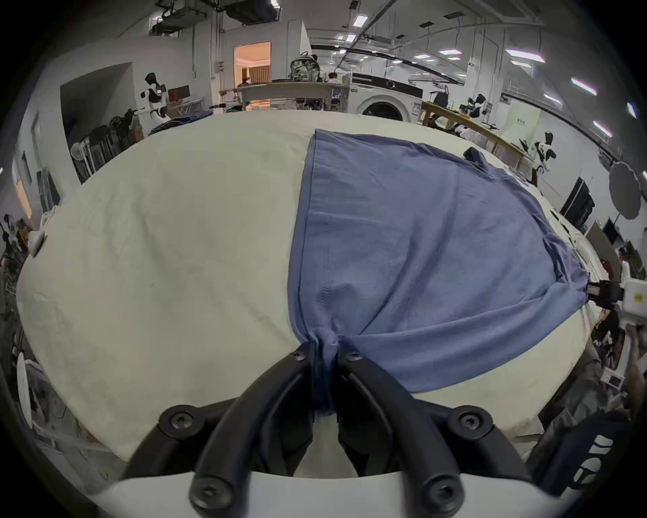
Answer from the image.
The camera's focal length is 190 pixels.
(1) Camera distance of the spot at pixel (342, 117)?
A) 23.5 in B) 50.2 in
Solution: A
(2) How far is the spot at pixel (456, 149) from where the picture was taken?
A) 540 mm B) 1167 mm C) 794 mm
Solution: A
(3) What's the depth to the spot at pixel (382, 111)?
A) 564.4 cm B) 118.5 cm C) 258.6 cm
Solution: B
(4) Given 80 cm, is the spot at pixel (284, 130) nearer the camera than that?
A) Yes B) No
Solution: A
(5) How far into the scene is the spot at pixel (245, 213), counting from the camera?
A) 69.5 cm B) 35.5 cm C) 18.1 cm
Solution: C
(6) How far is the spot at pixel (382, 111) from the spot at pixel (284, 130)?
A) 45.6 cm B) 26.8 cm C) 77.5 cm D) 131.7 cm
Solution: D
